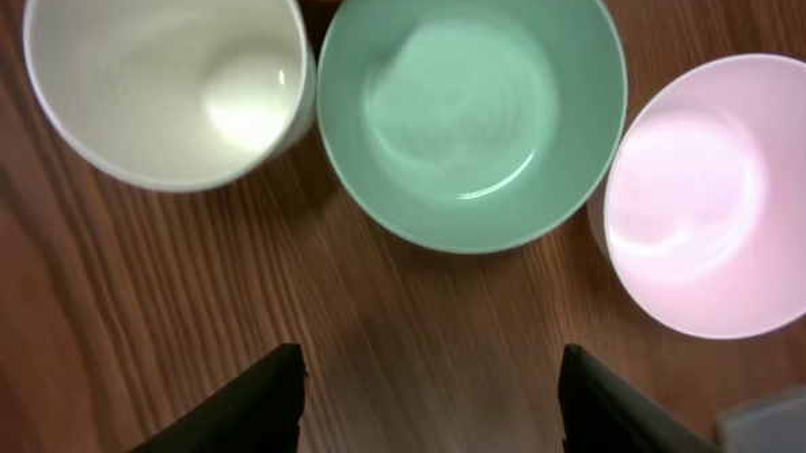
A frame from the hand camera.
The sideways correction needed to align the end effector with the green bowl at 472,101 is 2 cm to the right.
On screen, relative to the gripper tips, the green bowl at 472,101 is higher.
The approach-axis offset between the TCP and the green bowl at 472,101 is 14 cm.
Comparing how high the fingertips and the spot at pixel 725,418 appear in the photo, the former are higher.
